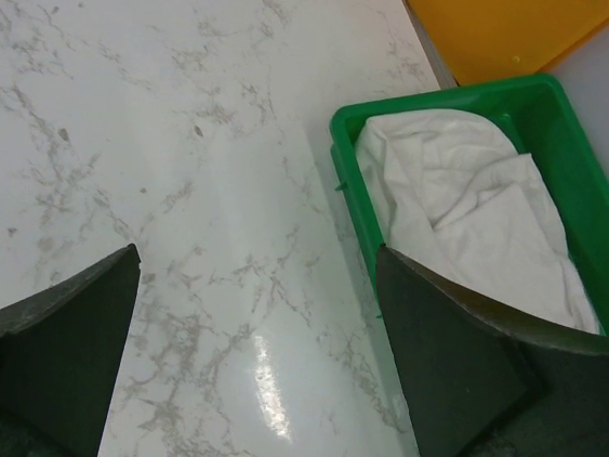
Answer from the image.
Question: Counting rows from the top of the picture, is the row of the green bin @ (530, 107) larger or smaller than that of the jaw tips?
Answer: smaller

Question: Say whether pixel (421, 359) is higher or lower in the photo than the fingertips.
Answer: lower

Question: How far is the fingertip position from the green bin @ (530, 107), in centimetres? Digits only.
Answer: 42.3

